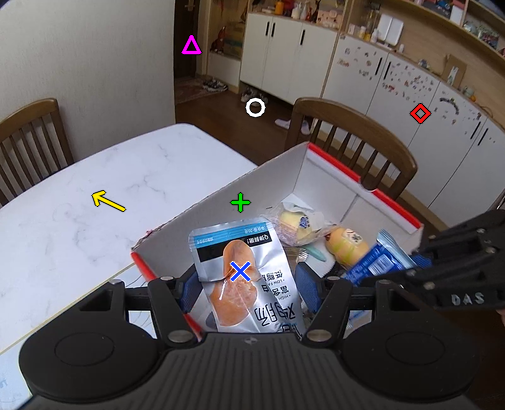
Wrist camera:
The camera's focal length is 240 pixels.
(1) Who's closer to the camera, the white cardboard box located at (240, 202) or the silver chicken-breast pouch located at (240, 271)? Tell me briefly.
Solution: The silver chicken-breast pouch, it seems.
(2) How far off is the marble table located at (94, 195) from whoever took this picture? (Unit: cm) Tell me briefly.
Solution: About 33.9 cm from the camera.
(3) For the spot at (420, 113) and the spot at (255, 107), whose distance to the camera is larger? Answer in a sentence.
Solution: I think the spot at (255, 107).
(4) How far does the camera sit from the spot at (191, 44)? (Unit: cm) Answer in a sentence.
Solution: I'd estimate 225.5 cm.
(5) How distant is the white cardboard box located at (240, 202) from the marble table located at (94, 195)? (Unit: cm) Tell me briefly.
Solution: ~25.9 cm
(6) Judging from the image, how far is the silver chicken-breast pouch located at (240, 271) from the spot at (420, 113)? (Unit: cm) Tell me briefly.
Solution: Somewhere around 168.2 cm.
